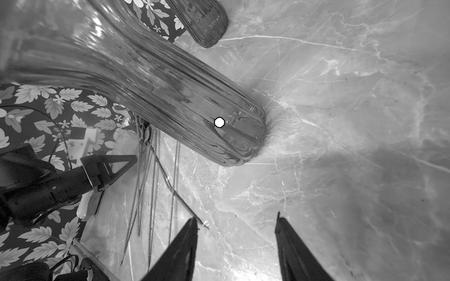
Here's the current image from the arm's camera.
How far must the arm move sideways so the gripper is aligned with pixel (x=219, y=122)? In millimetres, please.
It comes to 14 mm left.
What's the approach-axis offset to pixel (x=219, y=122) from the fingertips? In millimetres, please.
93 mm ahead.
